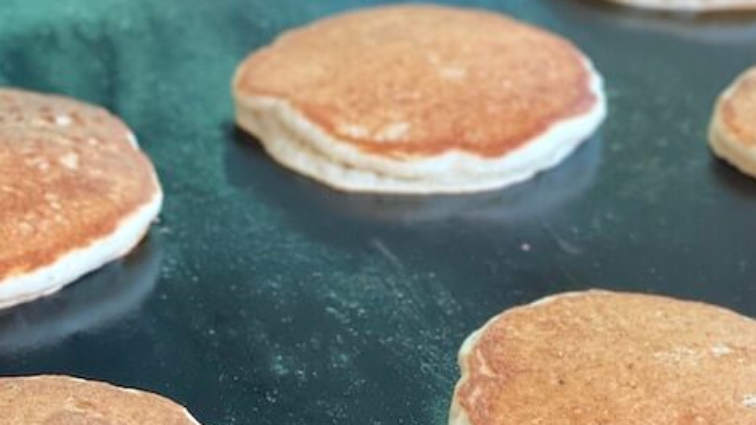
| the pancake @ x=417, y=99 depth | 678 mm |
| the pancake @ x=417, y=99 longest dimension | 103 mm |
